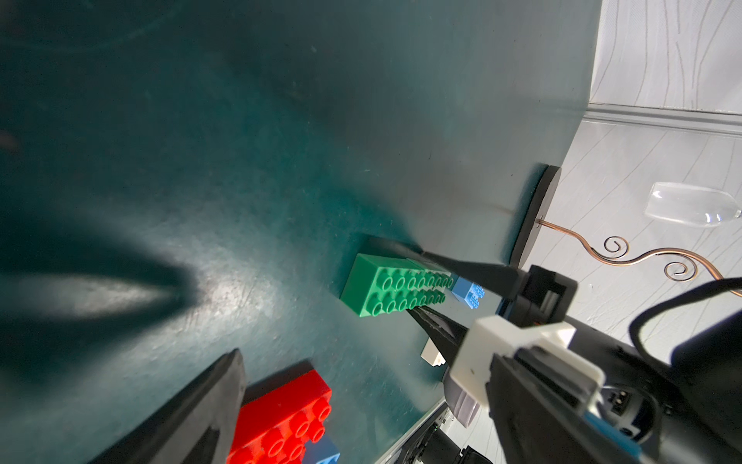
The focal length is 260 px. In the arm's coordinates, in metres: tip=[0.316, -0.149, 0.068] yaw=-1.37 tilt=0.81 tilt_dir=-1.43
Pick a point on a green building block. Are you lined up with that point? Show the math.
Green building block: pixel (390, 284)
Going straight down, the gripper lands at: (285, 292)
Offset right in the picture ~ 0.055 m
Offset up in the picture ~ -0.016 m (as if seen from straight overhead; perspective puts the point's pixel above the landing spot)
Picture right, in the arm's axes = (cos(yaw), sin(yaw)) = (cos(-1.37), sin(-1.37)) = (0.199, -0.980)
Picture up, in the arm's axes = (-sin(yaw), cos(yaw)) = (0.980, 0.199)
Move = offset right * picture right + offset up * picture up = 0.055 * (0.199, -0.980) + (-0.016) * (0.980, 0.199) = (-0.005, -0.057) m
New position = tip + move = (0.316, -0.149) + (-0.005, -0.057) = (0.311, -0.206) m
Distance to move = sqrt((-0.005)**2 + (-0.057)**2) = 0.057 m
Lined up (within 0.02 m)? 0.057 >= 0.02, so no
